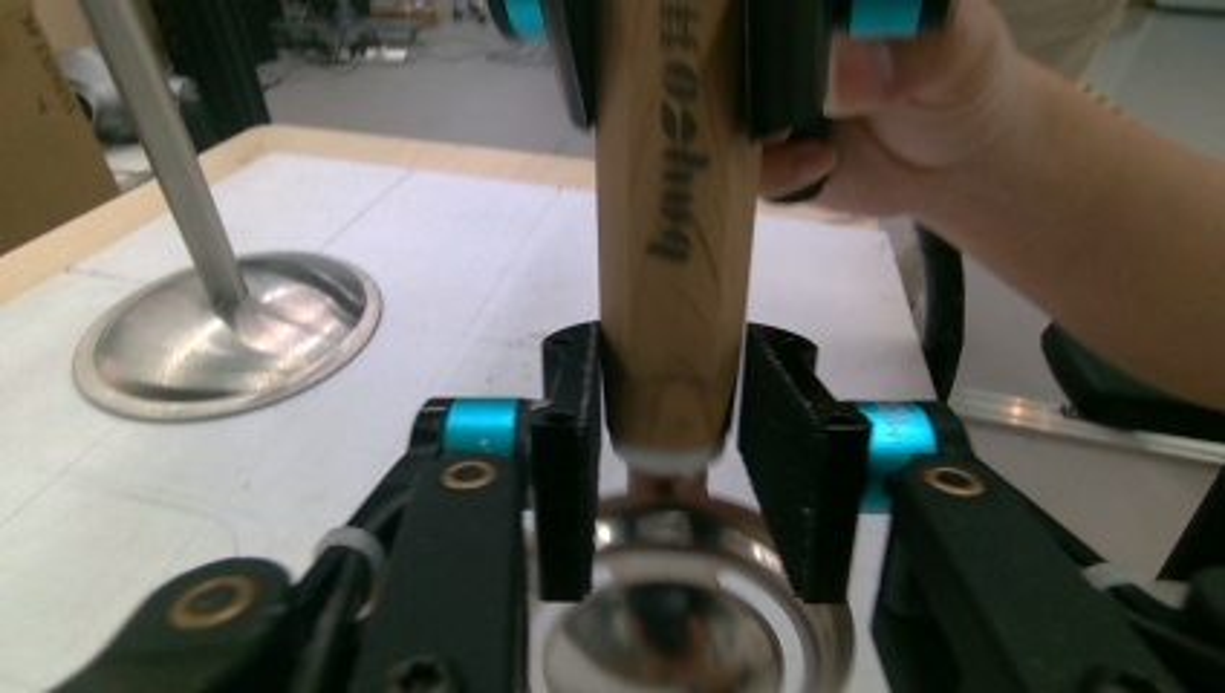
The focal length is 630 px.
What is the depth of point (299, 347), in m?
0.323
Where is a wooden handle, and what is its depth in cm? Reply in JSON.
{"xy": [677, 157], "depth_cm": 7.9}
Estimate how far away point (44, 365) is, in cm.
31.1
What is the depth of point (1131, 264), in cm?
23.2
